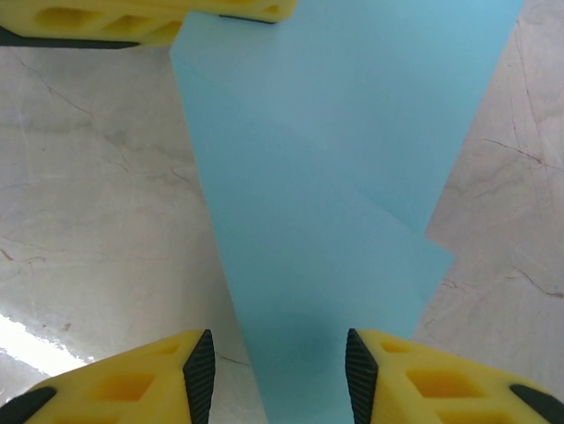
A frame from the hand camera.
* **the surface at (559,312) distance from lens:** 14.6 centimeters
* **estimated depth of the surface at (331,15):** 12.8 centimeters
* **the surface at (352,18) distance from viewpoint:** 13.1 centimeters
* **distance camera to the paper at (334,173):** 13.0 centimeters
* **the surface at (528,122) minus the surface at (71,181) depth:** 3.5 centimeters
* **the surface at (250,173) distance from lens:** 12.4 centimeters
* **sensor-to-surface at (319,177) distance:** 12.9 centimeters
